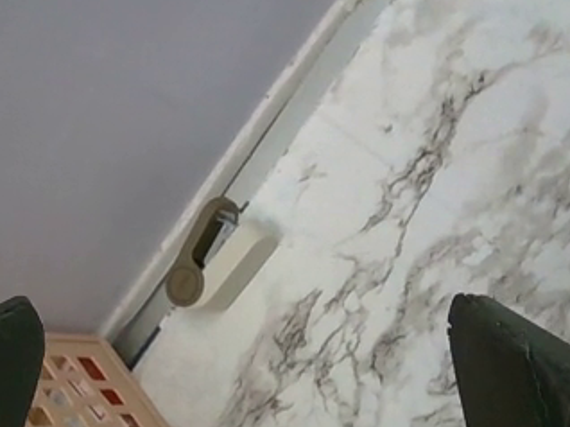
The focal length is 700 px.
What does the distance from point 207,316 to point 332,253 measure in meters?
0.090

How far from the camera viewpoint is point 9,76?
318 millimetres

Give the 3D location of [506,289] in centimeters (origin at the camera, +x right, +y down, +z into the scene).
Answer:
(10.4, 3.6, 33.1)

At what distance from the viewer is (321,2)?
1.377ft

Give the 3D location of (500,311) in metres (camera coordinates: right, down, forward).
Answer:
(0.039, 0.018, 0.128)

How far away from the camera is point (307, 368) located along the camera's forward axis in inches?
14.87

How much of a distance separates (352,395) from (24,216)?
0.196 meters

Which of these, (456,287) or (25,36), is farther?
(456,287)

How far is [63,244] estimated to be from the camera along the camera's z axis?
0.399 m

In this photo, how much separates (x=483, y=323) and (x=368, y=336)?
23.9 cm

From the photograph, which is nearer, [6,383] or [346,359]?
[6,383]

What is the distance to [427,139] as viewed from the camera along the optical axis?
1.205 feet

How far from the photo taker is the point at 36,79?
32.8cm

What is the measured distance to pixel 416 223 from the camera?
0.361m

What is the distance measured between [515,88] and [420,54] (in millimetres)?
57

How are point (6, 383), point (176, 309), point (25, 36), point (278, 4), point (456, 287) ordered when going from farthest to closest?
point (176, 309), point (278, 4), point (456, 287), point (25, 36), point (6, 383)

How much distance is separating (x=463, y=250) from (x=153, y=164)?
0.596 feet

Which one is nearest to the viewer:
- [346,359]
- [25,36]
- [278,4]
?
[25,36]

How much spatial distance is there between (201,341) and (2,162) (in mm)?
154

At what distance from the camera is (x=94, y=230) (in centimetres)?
40.8

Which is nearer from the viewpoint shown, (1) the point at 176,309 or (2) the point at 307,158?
(2) the point at 307,158

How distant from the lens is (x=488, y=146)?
13.73 inches

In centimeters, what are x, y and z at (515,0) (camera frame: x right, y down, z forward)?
(11.6, -10.7, 35.6)
